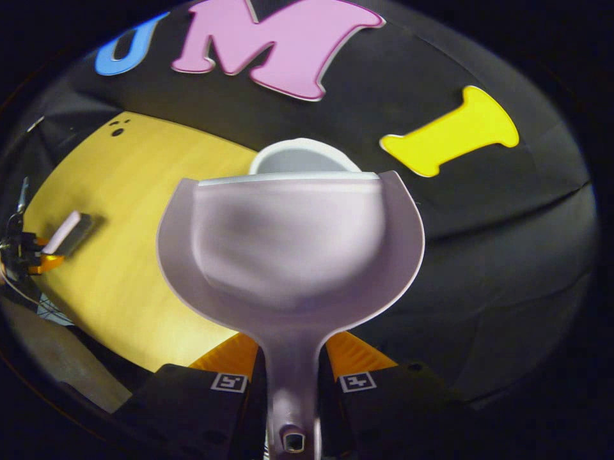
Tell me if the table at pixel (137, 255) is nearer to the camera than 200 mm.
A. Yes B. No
B.
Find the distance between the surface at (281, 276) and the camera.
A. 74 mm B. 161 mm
B.
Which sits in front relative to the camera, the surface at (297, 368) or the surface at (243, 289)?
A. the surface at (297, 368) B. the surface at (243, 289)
A.
